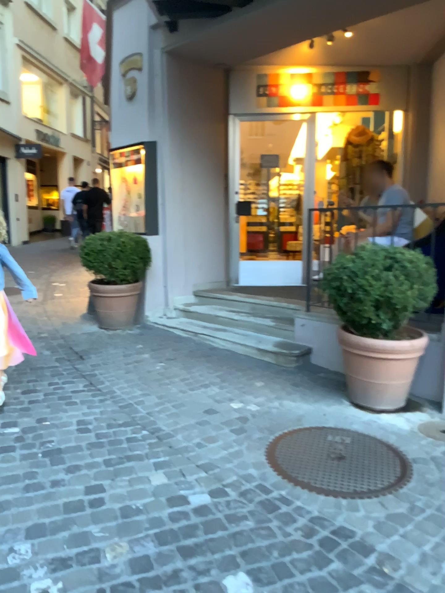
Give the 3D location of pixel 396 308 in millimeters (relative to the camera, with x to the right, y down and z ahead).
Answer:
(1044, 108, 2918)

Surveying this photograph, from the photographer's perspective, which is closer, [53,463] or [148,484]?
[148,484]

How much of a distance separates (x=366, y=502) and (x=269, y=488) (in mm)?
424

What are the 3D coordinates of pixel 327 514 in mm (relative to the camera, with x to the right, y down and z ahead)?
(438, 934, 2033)

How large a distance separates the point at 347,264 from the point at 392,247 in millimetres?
337

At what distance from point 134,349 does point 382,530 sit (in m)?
2.79

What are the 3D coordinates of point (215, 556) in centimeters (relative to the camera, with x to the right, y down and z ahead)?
(-2, 96, 176)

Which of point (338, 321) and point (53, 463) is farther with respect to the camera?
point (338, 321)

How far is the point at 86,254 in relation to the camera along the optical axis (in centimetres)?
480

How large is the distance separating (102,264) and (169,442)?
8.41 ft

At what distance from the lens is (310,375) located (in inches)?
147

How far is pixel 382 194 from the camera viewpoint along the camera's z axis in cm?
470

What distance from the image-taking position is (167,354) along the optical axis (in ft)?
13.8

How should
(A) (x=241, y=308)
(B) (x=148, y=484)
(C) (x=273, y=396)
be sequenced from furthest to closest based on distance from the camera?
1. (A) (x=241, y=308)
2. (C) (x=273, y=396)
3. (B) (x=148, y=484)

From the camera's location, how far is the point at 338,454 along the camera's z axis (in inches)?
100

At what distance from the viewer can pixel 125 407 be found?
306 centimetres

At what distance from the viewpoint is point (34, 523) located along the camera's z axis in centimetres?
191

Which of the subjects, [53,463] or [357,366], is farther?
[357,366]

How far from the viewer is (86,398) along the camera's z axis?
10.4 feet

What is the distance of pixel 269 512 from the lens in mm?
2037

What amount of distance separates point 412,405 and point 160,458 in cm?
173

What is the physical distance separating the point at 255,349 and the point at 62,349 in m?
1.66

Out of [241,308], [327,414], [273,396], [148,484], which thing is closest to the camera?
[148,484]
